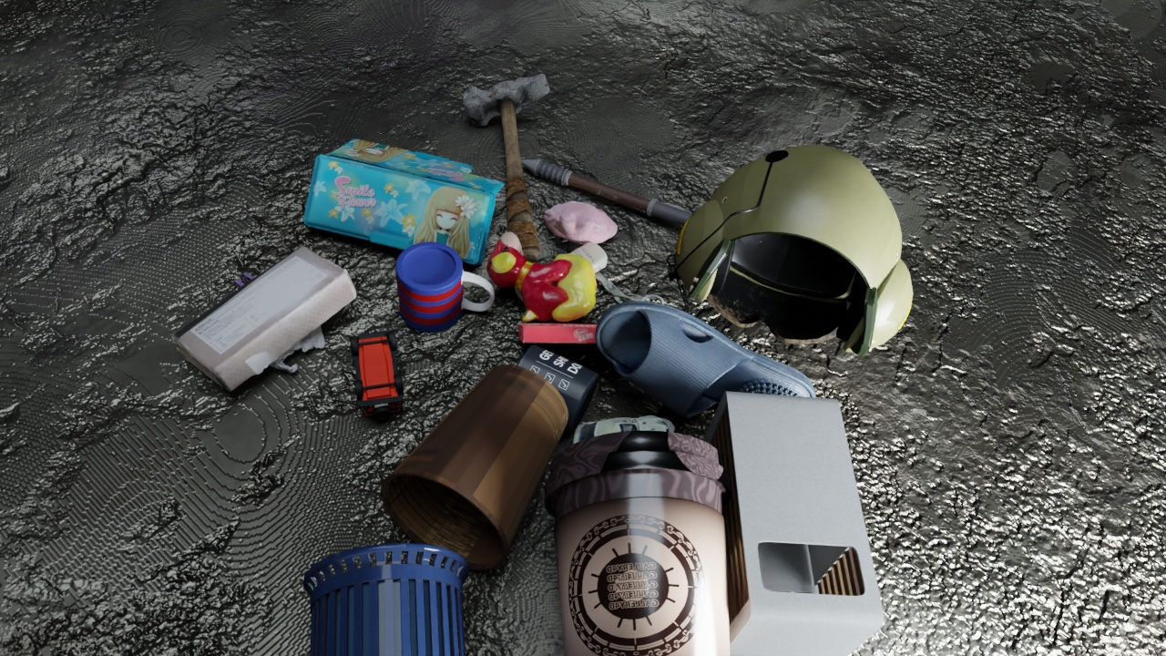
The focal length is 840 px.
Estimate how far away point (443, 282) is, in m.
0.94
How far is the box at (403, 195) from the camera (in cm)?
105.8
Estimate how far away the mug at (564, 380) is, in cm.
92.0
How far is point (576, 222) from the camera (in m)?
1.04
